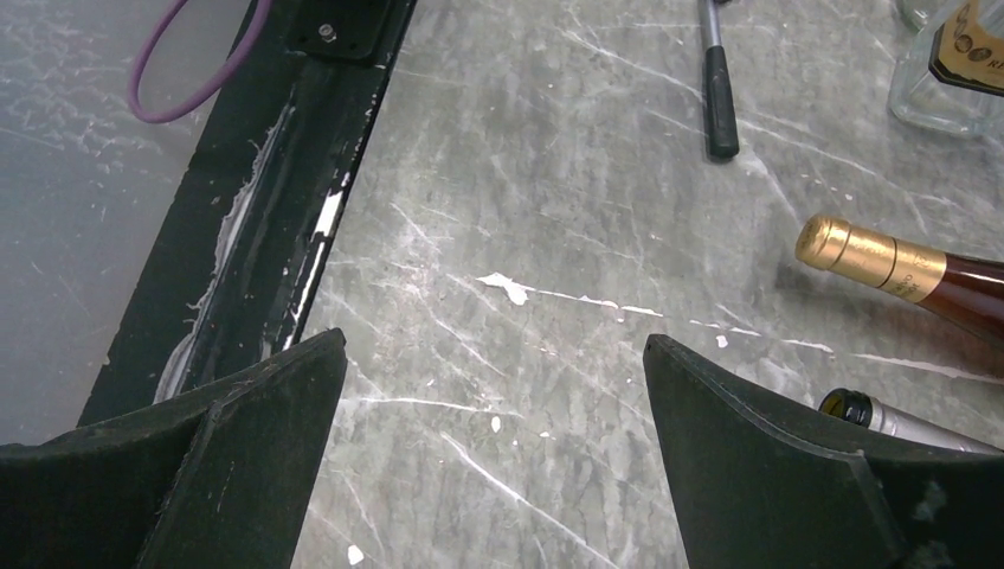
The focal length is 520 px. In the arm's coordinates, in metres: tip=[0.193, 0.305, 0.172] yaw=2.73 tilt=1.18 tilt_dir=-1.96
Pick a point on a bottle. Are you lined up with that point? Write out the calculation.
Bottle: pixel (943, 281)
Spot straight below the gripper: (521, 397)
Error right in the picture ≈ 0.216 m
Error up in the picture ≈ 0.051 m
Picture right, in the arm's axes = (cos(yaw), sin(yaw)) = (cos(2.73), sin(2.73)) = (-0.916, 0.400)
Picture up, in the arm's axes = (-sin(yaw), cos(yaw)) = (-0.400, -0.916)
Move = error right · picture right + error up · picture up = 0.216 · (-0.916, 0.400) + 0.051 · (-0.400, -0.916) = (-0.218, 0.040) m
New position = tip + move = (0.193, 0.305) + (-0.218, 0.040) = (-0.025, 0.345) m
Distance to move = √((-0.218)² + 0.040²) = 0.222 m
Lined up (within 0.02 m)? 0.222 ≥ 0.02, so no
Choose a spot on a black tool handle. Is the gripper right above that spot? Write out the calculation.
Black tool handle: pixel (720, 112)
Spot straight below the gripper: (521, 397)
Error right in the picture ≈ 0.134 m
Error up in the picture ≈ 0.182 m
Picture right, in the arm's axes = (cos(yaw), sin(yaw)) = (cos(2.73), sin(2.73)) = (-0.916, 0.400)
Picture up, in the arm's axes = (-sin(yaw), cos(yaw)) = (-0.400, -0.916)
Move = error right · picture right + error up · picture up = 0.134 · (-0.916, 0.400) + 0.182 · (-0.400, -0.916) = (-0.196, -0.113) m
New position = tip + move = (0.193, 0.305) + (-0.196, -0.113) = (-0.003, 0.192) m
Distance to move = √((-0.196)² + (-0.113)²) = 0.226 m
Lined up (within 0.02 m)? 0.226 ≥ 0.02, so no
